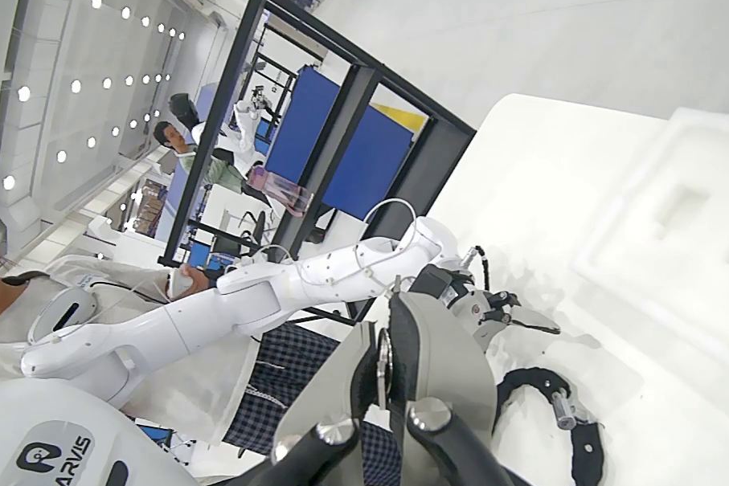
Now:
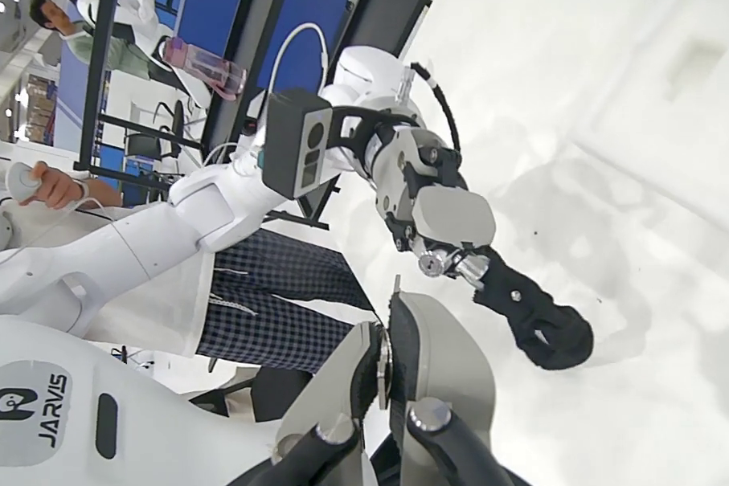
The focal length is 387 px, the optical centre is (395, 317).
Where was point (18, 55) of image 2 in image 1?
[141, 162]
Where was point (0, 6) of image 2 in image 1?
[132, 123]
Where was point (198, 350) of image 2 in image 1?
[226, 437]
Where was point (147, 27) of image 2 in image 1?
[245, 154]
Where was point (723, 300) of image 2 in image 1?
[725, 436]
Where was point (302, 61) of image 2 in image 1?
[368, 186]
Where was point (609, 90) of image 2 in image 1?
[607, 228]
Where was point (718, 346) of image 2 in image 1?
[721, 485]
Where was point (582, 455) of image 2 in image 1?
out of view
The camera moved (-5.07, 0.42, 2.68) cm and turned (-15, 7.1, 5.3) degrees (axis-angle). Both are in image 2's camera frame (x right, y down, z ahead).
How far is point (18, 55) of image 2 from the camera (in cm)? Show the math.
Match in image 1: (141, 162)
Lens distortion: too large to triangulate
Depth by eye ≈ 440.9 cm
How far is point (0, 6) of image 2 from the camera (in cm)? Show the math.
Match in image 1: (132, 123)
Lens distortion: too large to triangulate
Depth by eye ≈ 415.1 cm
